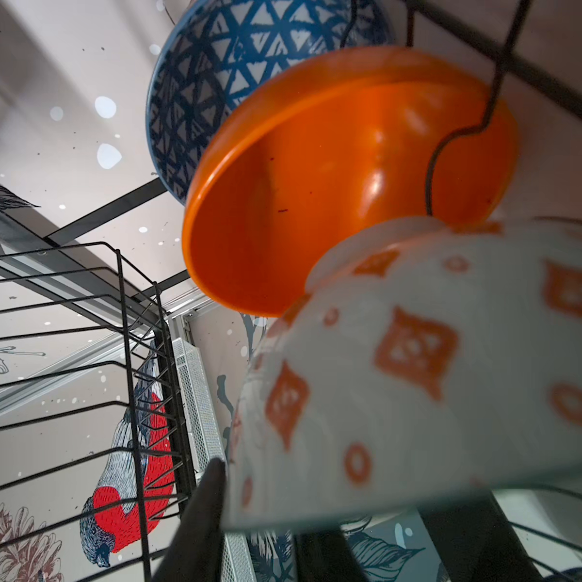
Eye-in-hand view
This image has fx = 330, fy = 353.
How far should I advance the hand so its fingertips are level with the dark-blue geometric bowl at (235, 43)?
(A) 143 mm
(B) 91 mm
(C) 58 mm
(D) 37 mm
(B)
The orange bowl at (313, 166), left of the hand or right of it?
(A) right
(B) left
(A)
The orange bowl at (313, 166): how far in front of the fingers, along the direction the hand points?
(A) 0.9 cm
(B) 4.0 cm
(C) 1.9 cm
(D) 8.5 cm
(D)
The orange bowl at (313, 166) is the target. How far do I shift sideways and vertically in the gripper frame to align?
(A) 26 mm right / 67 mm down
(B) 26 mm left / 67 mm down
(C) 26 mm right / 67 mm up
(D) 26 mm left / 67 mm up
(C)
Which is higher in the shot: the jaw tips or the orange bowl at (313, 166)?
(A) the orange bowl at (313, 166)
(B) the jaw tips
(A)
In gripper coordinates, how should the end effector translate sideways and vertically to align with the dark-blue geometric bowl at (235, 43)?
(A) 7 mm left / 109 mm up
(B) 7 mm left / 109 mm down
(A)
